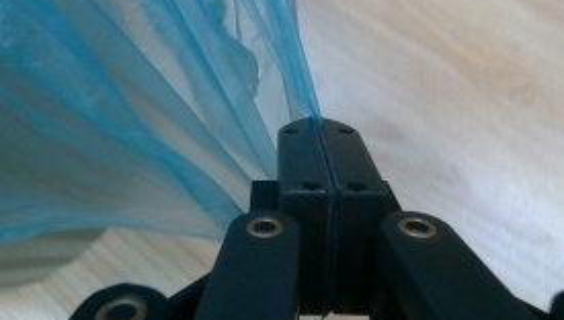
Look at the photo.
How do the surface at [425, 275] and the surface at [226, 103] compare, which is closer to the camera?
surface at [425, 275]
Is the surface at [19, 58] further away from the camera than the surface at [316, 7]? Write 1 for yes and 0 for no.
0
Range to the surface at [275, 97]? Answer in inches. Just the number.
9.0
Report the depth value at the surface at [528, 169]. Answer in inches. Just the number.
8.8
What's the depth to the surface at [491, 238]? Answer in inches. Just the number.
8.5
